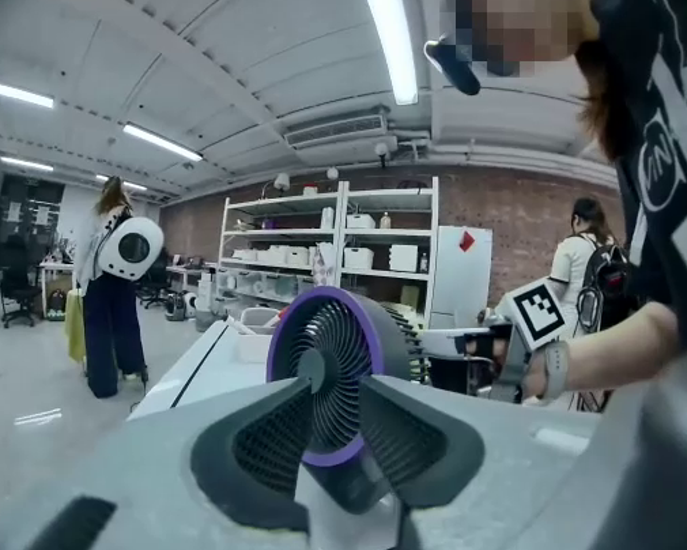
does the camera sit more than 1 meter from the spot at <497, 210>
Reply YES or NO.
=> YES
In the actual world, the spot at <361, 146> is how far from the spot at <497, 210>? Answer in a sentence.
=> The segment joining the spot at <361, 146> and the spot at <497, 210> has a length of 1.90 meters.
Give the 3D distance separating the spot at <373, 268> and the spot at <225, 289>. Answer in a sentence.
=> The spot at <373, 268> and the spot at <225, 289> sit about 2.12 meters from each other.
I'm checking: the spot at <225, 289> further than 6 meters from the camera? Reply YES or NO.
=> NO
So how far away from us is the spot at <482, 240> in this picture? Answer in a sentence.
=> Seen from the camera, the spot at <482, 240> lies at a depth of 1.74 meters.
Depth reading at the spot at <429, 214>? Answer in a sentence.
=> From where the picture was taken, the spot at <429, 214> is about 2.44 meters away.
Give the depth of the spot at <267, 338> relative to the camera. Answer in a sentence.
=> From the viewpoint of this photo, the spot at <267, 338> is 0.39 meters away.
